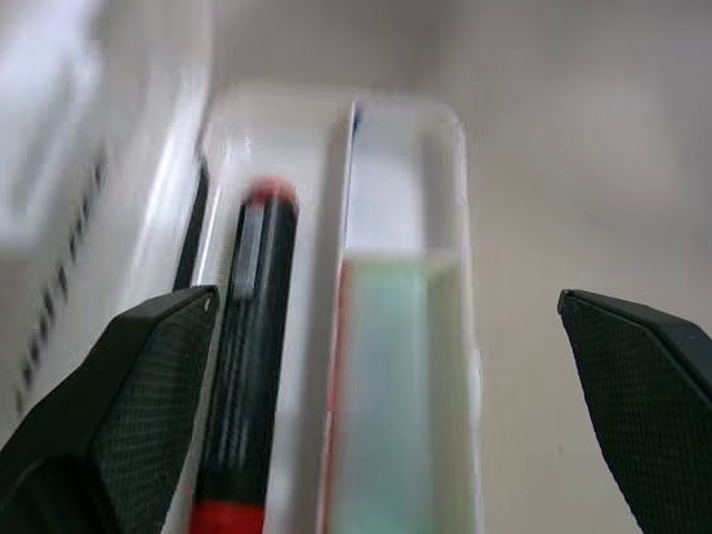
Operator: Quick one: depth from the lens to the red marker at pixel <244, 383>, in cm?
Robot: ~13.0 cm
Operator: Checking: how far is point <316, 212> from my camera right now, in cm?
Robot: ~16.0 cm
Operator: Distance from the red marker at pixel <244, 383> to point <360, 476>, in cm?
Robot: ~3.8 cm
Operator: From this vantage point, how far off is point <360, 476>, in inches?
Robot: ~5.0 in
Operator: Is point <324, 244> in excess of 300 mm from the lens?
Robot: No
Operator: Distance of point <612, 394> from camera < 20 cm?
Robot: Yes
